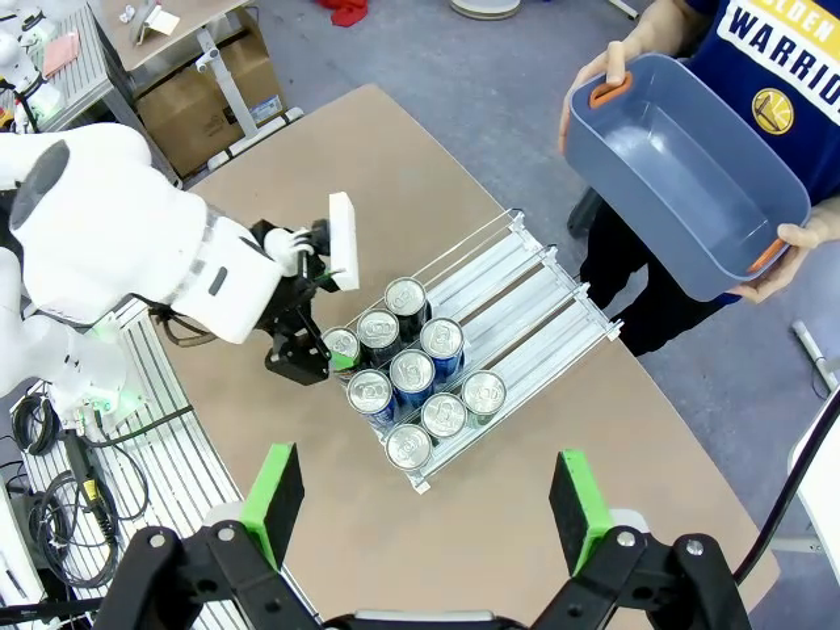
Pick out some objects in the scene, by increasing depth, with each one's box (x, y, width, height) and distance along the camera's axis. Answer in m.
1. soda can: [385, 424, 47, 47], 0.505 m
2. soda can: [421, 392, 46, 46], 0.515 m
3. soda can: [461, 371, 46, 56], 0.521 m
4. soda can: [346, 370, 50, 60], 0.527 m
5. soda can: [390, 349, 44, 61], 0.533 m
6. soda can: [420, 318, 45, 64], 0.546 m
7. soda can: [323, 328, 38, 57], 0.563 m
8. soda can: [357, 310, 43, 58], 0.568 m
9. soda can: [385, 277, 45, 66], 0.584 m
10. metal can rack: [406, 210, 215, 284], 0.690 m
11. red cloth: [42, 32, 38, 45], 1.303 m
12. cardboard box: [136, 32, 150, 144], 1.644 m

